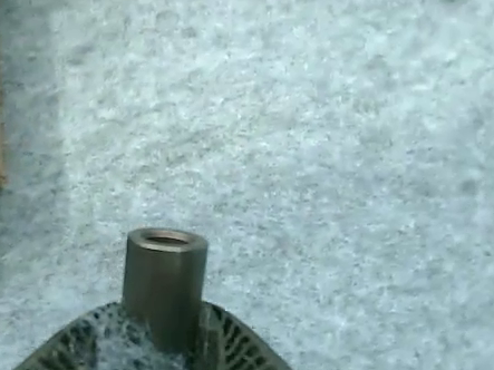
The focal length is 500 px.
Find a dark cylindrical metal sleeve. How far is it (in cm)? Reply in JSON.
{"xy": [165, 263], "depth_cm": 10.3}
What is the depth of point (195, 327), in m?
0.11
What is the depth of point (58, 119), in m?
0.18
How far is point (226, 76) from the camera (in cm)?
18.6
